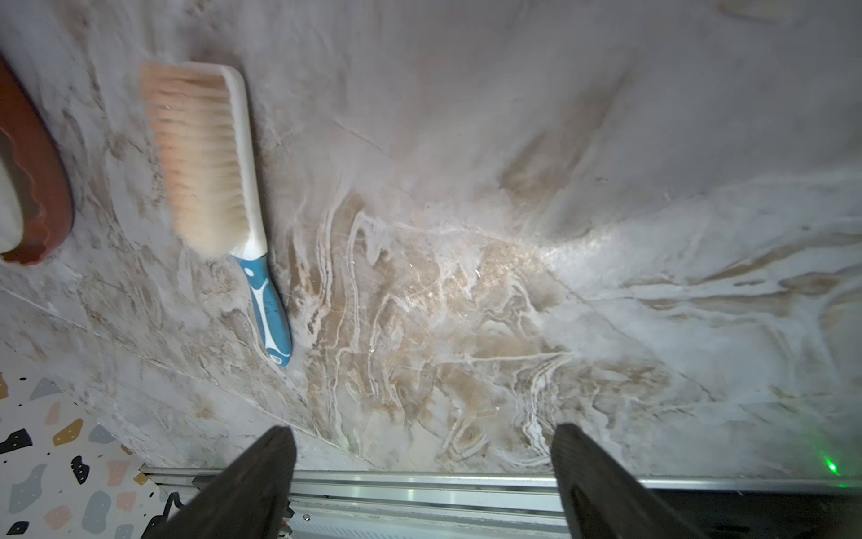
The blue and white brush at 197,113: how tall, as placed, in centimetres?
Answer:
3.6
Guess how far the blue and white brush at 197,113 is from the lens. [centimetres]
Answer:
13.3
